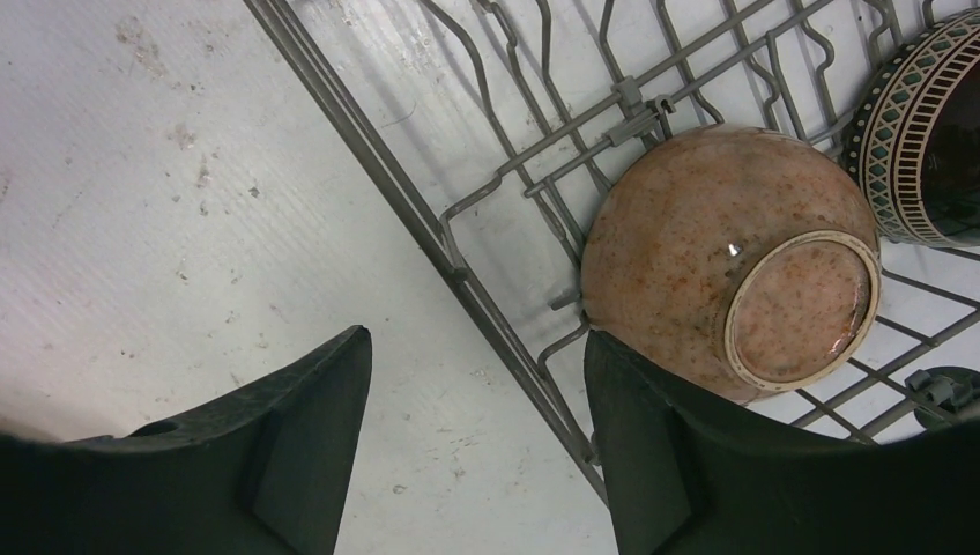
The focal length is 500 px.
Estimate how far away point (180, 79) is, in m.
0.19
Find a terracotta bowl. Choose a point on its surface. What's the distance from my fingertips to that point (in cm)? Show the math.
Where the fingertips would meet: at (476, 338), depth ≈ 14.9 cm
Terracotta bowl: at (733, 272), depth ≈ 18.0 cm
Ahead = object depth - fingertip depth = 18.0 - 14.9 = 3.1 cm
Right of the fingertips ≈ 9.2 cm
Down from the fingertips ≈ -2.0 cm
Distance = √(ahead² + right² + down²) = √(3.1² + 9.2² + (-2.0)²) = 9.9 cm
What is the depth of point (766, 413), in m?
0.30
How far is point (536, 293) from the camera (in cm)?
25.1
